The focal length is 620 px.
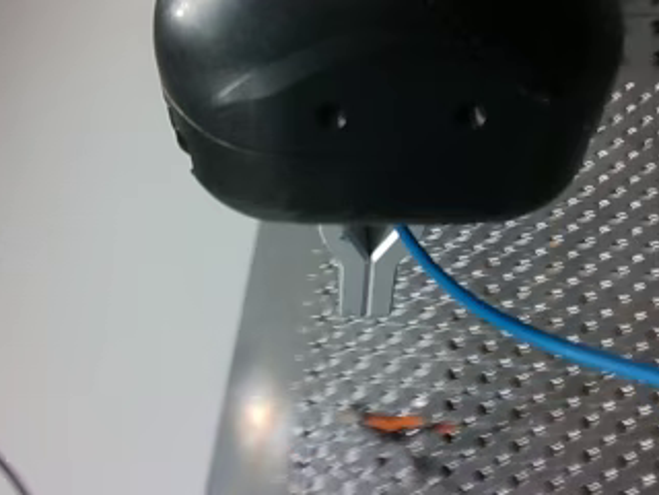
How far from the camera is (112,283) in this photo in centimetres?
48.5

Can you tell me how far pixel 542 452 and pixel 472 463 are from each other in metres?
0.042

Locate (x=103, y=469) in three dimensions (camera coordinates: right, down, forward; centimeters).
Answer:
(-15.5, 15.2, 42.5)

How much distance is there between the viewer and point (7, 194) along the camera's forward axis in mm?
540

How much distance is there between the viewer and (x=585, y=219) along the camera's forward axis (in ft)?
1.429

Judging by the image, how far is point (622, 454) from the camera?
368mm

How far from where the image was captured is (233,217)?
49.1cm

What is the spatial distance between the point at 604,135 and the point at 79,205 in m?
0.414

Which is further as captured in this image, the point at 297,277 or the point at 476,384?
the point at 297,277

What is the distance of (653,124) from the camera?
455 millimetres

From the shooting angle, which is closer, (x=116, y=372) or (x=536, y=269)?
(x=536, y=269)

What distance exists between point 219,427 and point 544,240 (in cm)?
25.5

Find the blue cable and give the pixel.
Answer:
(534, 335)

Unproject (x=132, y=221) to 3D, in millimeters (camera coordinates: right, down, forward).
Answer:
(-159, -21, 506)

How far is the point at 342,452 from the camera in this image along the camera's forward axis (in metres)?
0.397

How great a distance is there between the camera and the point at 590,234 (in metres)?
0.428

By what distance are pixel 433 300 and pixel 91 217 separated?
28.8 cm

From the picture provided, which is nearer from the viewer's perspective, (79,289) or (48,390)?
(48,390)
